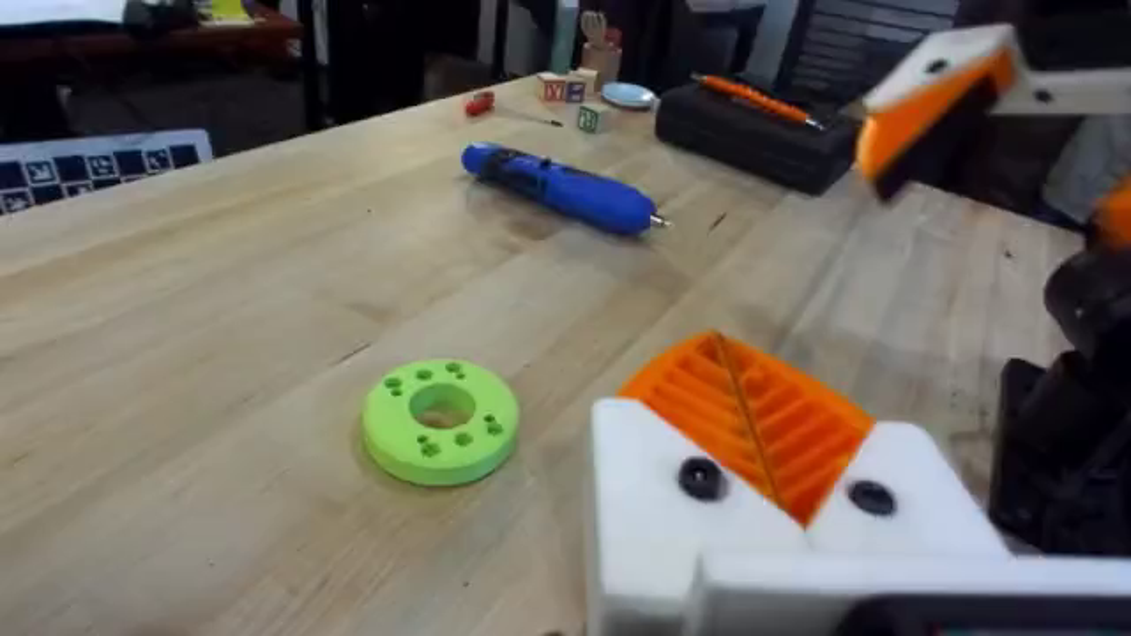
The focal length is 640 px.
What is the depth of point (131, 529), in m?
0.306
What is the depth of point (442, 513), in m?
0.338
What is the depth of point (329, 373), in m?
0.410
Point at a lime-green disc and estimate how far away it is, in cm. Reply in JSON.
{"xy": [439, 421], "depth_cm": 38.4}
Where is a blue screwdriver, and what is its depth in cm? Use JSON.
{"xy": [557, 184], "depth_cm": 61.5}
